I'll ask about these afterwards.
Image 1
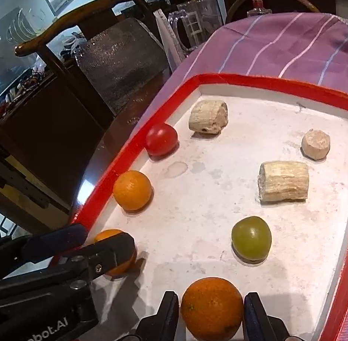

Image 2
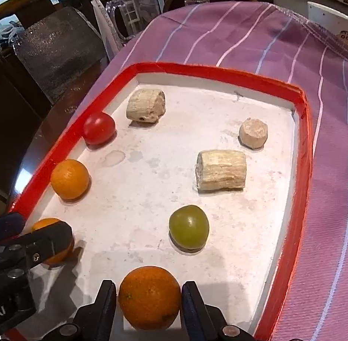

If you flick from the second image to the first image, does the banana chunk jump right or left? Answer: right
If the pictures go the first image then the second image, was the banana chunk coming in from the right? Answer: yes
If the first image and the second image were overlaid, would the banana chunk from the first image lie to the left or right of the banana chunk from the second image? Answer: right
